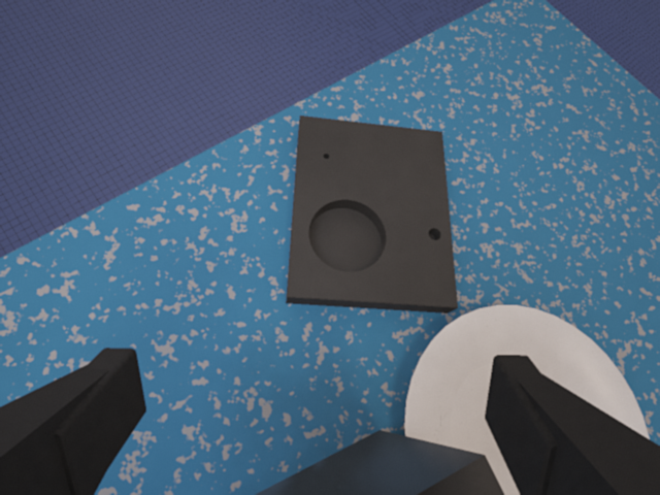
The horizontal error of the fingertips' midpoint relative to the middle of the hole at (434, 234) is 13 cm.
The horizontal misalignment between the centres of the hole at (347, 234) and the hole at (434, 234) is 6 cm.
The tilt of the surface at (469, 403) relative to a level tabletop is 0°.
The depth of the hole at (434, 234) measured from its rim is 1 cm.
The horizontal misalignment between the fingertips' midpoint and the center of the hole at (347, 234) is 10 cm.
